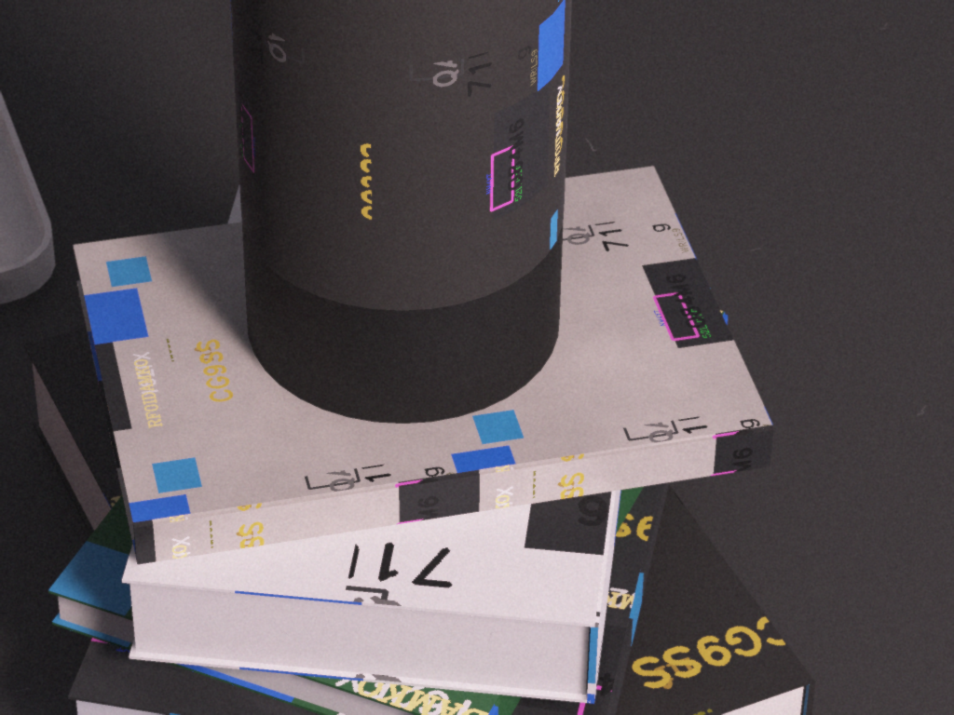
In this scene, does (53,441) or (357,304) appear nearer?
(357,304)

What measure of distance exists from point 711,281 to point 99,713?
0.990 feet

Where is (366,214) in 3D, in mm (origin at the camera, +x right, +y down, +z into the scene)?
(-28, -37, 776)

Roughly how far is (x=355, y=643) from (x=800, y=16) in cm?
43.6

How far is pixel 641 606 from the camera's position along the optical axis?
87.0 cm

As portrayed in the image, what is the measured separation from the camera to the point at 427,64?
0.75m

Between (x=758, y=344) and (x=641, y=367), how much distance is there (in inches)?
6.93

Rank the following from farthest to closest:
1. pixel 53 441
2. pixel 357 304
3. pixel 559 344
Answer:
pixel 53 441, pixel 559 344, pixel 357 304

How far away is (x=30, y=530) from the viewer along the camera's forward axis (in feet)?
3.08

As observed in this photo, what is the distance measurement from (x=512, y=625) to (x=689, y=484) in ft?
0.58

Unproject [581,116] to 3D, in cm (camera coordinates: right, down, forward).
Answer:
(3.8, -8.8, 110.6)

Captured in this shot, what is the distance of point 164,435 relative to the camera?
818mm

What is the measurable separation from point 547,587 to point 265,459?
0.273 ft

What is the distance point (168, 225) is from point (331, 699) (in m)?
0.28

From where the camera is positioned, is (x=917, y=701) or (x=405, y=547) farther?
(x=917, y=701)

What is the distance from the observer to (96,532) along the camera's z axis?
853 mm

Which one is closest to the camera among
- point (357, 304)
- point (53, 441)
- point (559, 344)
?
point (357, 304)

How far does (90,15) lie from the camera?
45.35 inches

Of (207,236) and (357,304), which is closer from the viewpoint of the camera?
(357,304)

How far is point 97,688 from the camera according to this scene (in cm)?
82.6

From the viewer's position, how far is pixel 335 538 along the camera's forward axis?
809mm

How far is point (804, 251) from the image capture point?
1.05m

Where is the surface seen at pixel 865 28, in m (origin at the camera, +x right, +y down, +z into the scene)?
(0.147, -0.125, 1.151)
